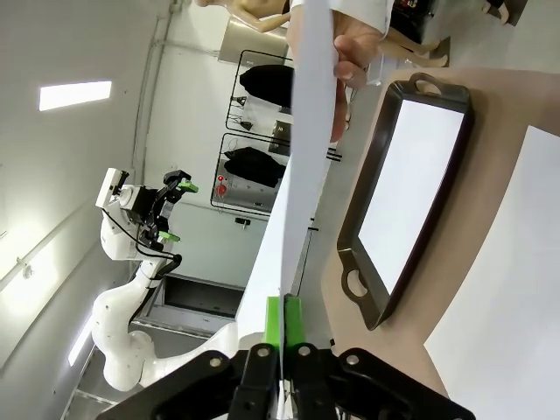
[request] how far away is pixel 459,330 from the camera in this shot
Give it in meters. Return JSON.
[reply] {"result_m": 0.31}
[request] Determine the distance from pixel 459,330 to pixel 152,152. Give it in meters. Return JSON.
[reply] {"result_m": 4.53}
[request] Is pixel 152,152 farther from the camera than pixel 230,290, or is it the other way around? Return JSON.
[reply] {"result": "pixel 230,290"}
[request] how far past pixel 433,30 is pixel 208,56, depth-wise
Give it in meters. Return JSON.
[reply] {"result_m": 1.84}
